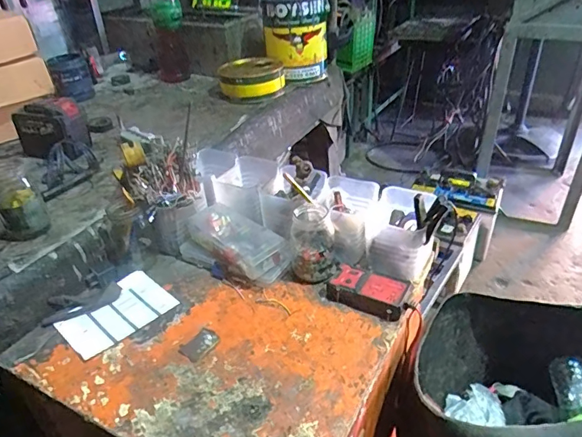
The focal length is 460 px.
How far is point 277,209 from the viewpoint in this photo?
735mm

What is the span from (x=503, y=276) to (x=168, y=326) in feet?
3.57

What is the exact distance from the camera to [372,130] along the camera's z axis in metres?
2.10

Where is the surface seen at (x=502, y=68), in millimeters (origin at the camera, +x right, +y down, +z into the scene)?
(626, -444, 1364)

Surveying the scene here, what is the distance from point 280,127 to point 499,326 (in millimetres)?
633

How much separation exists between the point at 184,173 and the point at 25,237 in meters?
0.25

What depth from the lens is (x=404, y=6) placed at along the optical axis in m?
2.33

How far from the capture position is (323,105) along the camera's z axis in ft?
4.13

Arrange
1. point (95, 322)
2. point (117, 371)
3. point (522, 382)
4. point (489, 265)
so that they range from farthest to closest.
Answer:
point (489, 265)
point (522, 382)
point (95, 322)
point (117, 371)

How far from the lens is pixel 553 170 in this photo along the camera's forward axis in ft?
6.09

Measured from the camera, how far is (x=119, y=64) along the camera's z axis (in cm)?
134.7

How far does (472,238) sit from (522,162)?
88.2cm

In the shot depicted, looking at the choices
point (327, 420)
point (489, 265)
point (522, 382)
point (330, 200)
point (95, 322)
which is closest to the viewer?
point (327, 420)

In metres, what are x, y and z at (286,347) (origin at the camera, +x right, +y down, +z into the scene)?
(-0.006, 0.162, 0.580)

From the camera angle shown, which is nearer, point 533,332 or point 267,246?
point 267,246

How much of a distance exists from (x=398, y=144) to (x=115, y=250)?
1696 millimetres

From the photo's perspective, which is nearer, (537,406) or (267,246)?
(267,246)

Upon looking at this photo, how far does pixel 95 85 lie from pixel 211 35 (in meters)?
0.34

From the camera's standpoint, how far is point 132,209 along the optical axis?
0.68 meters

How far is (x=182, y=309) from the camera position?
644mm

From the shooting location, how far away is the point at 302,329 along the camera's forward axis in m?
0.60

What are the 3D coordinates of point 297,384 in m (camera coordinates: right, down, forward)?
(0.007, 0.192, 0.532)

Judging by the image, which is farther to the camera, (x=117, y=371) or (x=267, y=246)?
(x=267, y=246)
